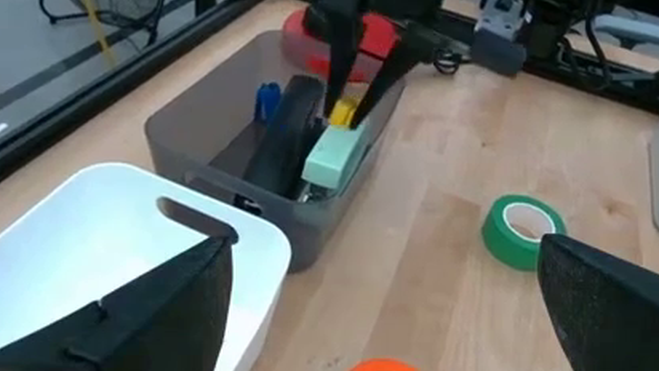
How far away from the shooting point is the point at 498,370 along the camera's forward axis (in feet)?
1.118

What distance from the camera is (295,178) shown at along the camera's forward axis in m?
0.395

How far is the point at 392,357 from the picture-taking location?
33.7cm

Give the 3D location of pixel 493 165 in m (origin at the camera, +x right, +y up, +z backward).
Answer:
(0.159, 0.020, -0.501)

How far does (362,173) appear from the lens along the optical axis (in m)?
0.413

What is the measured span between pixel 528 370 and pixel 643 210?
0.773 ft

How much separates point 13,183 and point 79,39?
2.018 metres

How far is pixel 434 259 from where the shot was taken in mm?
402

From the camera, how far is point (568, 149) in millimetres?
538

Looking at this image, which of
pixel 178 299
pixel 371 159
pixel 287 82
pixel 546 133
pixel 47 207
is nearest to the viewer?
pixel 178 299

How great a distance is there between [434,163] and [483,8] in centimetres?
36.1

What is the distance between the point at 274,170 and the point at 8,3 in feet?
8.095

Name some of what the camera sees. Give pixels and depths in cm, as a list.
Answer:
- dark stapler (280, 155): 39.3 cm
- mint stapler (335, 155): 38.0 cm
- grey bin (200, 136): 41.2 cm

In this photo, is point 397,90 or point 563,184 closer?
point 397,90

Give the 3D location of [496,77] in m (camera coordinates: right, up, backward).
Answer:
(0.206, 0.133, -0.630)

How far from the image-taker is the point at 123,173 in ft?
1.029

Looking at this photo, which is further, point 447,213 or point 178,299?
point 447,213

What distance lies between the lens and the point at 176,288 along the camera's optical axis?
0.080 metres
